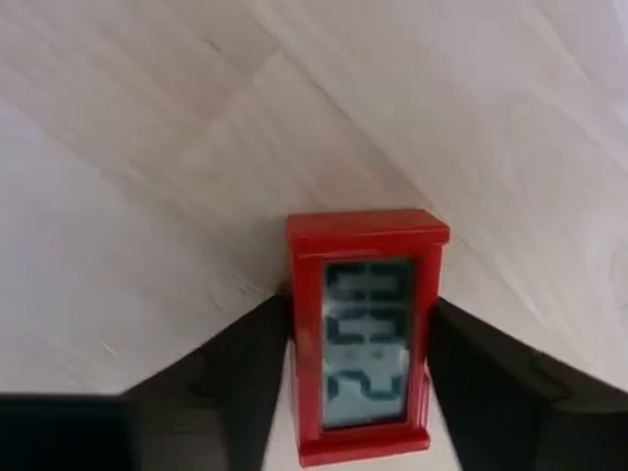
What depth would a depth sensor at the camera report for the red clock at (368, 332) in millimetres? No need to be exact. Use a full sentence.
The estimated depth of the red clock at (368, 332) from the camera is 97 mm.
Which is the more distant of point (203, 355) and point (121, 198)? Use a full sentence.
Of the two, point (203, 355) and point (121, 198), the farther is point (121, 198).
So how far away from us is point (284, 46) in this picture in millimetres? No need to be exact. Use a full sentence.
From the viewpoint of this photo, point (284, 46) is 87 mm away.
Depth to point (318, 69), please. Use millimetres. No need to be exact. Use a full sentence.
The distance from the camera to point (318, 69) is 89 mm.
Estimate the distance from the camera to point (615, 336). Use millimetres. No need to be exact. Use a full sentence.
The distance from the camera to point (615, 336) is 123 mm.
